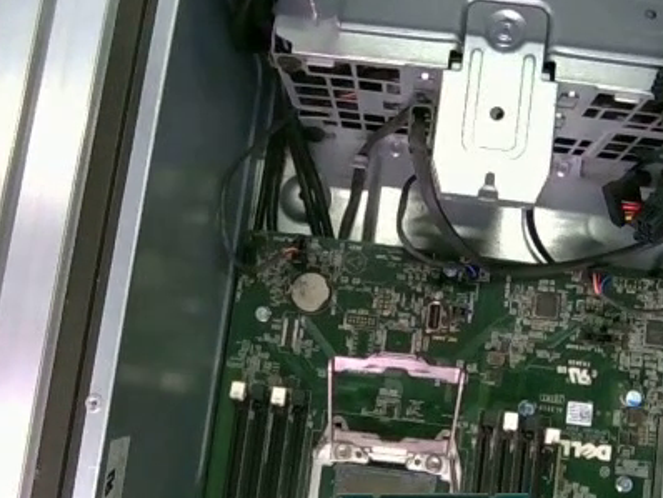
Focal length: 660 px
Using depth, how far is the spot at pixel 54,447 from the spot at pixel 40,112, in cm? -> Straight line: 26.7cm.
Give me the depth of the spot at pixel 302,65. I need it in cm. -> Approximately 29.9cm.
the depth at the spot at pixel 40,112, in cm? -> Its depth is about 40.7cm.
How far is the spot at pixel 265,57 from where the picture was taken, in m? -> The spot at pixel 265,57 sits about 0.369m away.
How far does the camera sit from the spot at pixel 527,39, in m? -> About 0.274m.
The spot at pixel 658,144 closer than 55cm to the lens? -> yes
